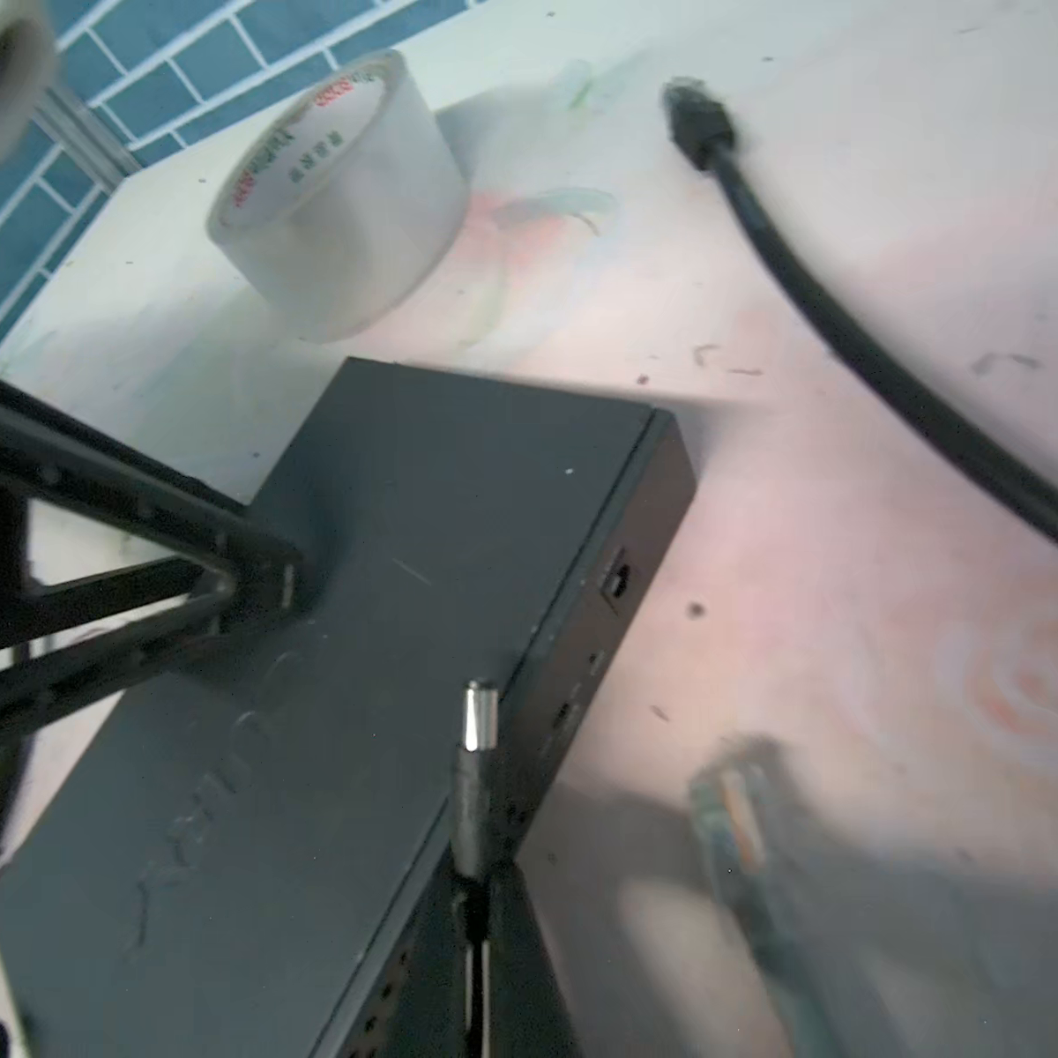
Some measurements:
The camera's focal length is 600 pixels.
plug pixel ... (480, 725)
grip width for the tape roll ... 8.5 cm
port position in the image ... (621, 579)
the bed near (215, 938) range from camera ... no bed visible
